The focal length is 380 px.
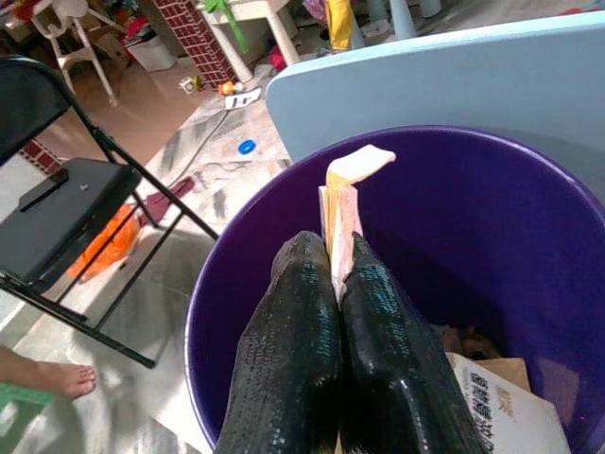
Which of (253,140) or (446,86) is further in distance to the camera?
(253,140)

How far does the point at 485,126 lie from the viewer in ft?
1.027

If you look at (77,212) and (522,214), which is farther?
(77,212)

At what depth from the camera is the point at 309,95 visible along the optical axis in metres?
0.380

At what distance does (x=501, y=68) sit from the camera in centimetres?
28.1

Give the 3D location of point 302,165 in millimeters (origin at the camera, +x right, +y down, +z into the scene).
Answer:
(2, -49, 347)

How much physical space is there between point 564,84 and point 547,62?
0.065ft

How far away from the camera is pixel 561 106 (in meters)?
0.276

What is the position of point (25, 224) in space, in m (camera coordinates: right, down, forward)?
(-0.731, 0.011, 1.028)

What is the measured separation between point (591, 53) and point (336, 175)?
10.13 inches

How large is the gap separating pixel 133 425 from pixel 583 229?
1.072 metres

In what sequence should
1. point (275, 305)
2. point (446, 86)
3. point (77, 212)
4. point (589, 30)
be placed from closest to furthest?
1. point (275, 305)
2. point (589, 30)
3. point (446, 86)
4. point (77, 212)

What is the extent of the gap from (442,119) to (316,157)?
0.113 m

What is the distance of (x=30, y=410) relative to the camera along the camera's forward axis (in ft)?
3.805

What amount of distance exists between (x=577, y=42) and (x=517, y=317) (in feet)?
0.789

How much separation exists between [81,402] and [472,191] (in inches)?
47.88

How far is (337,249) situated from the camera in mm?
81

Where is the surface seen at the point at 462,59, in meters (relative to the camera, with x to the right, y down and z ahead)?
(0.124, -0.123, 0.290)

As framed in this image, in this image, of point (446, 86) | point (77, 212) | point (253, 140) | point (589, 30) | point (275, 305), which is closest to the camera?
point (275, 305)

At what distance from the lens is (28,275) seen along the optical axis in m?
0.865

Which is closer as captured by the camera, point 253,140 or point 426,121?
point 426,121

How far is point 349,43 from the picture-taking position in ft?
5.248

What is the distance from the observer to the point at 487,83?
292 mm
